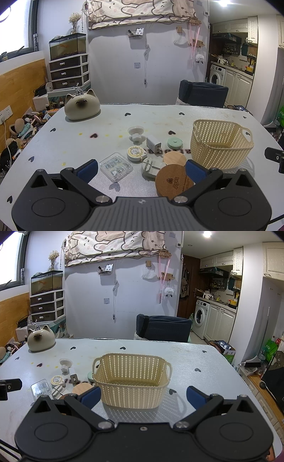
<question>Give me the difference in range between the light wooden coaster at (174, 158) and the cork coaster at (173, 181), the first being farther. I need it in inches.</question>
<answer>Around 2.9 in deeper.</answer>
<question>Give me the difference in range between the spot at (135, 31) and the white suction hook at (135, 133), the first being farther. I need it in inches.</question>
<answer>Around 19.0 in deeper.</answer>
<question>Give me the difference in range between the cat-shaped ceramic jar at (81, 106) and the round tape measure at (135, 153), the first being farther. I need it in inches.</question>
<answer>Around 6.1 in deeper.</answer>
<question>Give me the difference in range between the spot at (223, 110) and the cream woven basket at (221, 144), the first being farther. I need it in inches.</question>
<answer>Around 10.0 in deeper.</answer>
